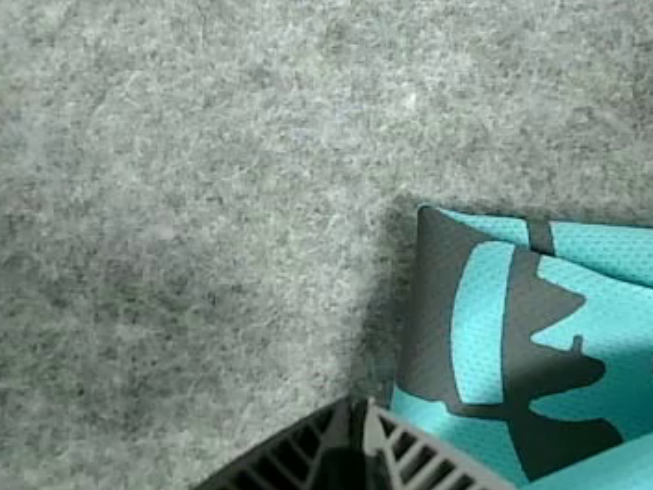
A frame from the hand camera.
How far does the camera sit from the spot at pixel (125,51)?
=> Approximately 6.7 in.
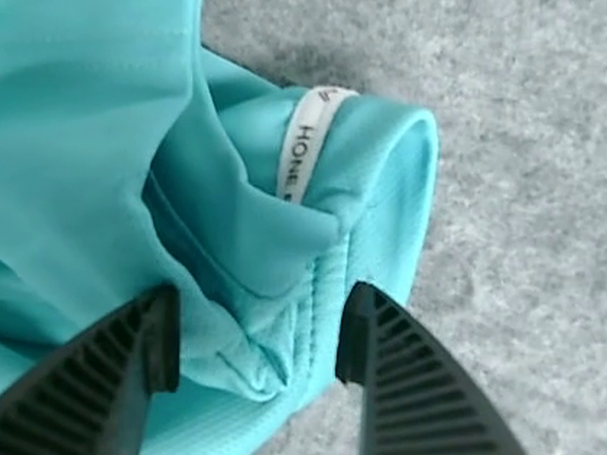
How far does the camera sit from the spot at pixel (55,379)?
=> Approximately 3.8 in.
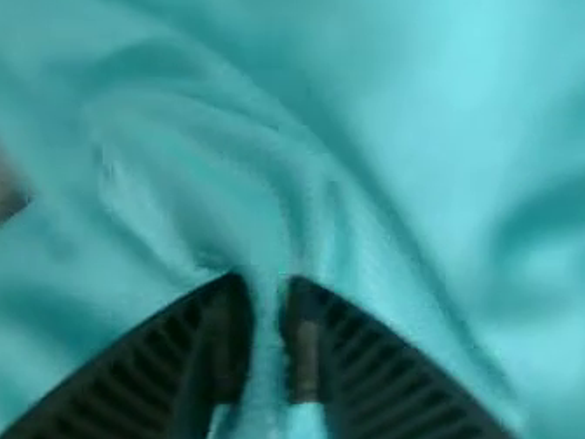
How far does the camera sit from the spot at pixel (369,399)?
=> Approximately 3.9 in.
